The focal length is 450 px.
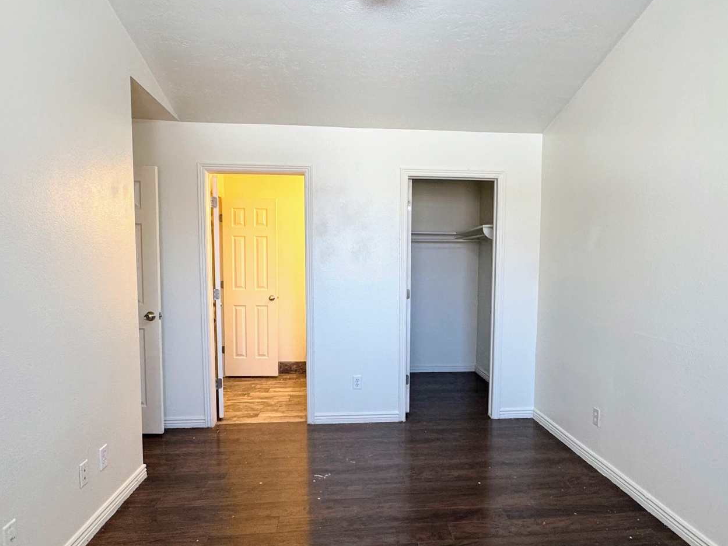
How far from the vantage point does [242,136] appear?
346cm

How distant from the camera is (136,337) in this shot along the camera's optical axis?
8.76 feet

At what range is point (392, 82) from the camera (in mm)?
2990

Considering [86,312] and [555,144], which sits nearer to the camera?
[86,312]

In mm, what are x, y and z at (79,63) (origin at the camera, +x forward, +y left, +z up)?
(2155, 1258, 915)

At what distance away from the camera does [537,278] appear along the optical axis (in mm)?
3602

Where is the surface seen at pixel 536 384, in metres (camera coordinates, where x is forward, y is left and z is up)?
(3.60, -1.45, -0.94)

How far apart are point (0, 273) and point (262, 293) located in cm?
351

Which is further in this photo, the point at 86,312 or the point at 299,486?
the point at 299,486

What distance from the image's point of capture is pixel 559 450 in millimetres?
2997

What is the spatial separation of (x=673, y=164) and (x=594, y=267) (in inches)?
32.4

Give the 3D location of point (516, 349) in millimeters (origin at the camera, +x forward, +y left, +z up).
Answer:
(3624, -1278, -652)

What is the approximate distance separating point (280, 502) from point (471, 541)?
3.41 ft

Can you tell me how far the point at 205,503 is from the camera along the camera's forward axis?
243 cm

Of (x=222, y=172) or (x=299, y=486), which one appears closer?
(x=299, y=486)

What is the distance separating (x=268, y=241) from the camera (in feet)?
16.6

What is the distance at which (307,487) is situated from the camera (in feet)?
8.44

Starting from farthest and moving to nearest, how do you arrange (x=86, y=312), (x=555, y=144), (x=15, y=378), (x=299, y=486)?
(x=555, y=144)
(x=299, y=486)
(x=86, y=312)
(x=15, y=378)

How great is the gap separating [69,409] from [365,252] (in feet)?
7.00

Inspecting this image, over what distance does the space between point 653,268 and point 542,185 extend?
1.48 m

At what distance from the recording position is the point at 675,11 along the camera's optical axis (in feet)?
7.02

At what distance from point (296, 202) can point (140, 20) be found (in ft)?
9.13

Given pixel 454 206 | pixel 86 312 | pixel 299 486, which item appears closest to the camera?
pixel 86 312
